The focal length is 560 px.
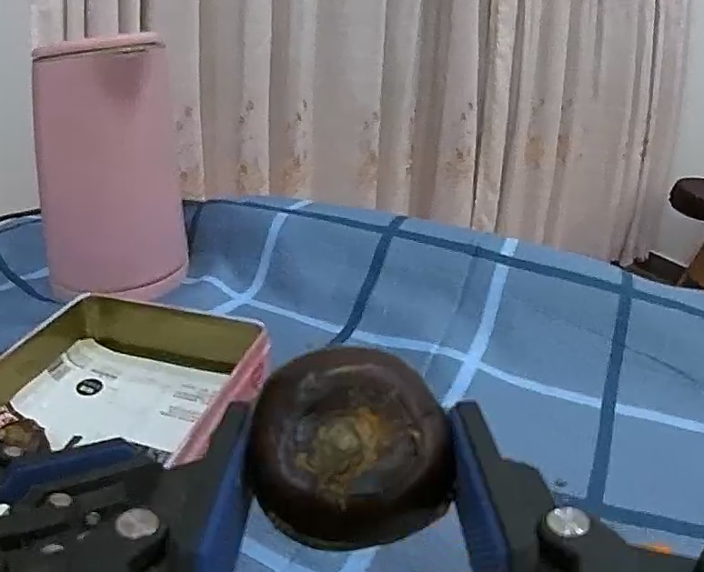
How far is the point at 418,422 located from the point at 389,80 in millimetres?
1350

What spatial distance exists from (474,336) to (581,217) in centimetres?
185.8

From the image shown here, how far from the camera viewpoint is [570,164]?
1.90 m

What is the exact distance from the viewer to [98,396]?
1.110ft

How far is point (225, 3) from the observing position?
103.3 centimetres

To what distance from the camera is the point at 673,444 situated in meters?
0.32

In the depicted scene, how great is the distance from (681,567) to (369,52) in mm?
1332

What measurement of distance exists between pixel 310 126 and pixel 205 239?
0.81 metres

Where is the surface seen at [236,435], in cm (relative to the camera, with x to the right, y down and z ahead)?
(-2.2, 2.8, 10.2)

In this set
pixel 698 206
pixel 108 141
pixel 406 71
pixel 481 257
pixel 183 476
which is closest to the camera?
pixel 183 476

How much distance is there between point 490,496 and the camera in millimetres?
84

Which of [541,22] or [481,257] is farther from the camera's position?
[541,22]

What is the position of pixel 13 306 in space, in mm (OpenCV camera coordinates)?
(-305, 19, 436)

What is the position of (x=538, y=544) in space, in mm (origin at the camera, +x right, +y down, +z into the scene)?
(27, 38, 73)

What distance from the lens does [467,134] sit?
144.8cm

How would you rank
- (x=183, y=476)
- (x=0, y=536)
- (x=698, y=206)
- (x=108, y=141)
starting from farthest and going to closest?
(x=698, y=206) > (x=108, y=141) > (x=0, y=536) > (x=183, y=476)

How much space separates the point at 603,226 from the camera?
216.9 centimetres

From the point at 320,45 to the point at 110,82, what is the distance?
947 mm

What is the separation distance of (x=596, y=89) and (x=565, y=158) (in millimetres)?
326

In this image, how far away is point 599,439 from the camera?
0.33 m

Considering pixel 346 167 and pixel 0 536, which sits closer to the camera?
pixel 0 536

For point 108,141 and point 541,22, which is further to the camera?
point 541,22

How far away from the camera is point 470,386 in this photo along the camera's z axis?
1.211 feet
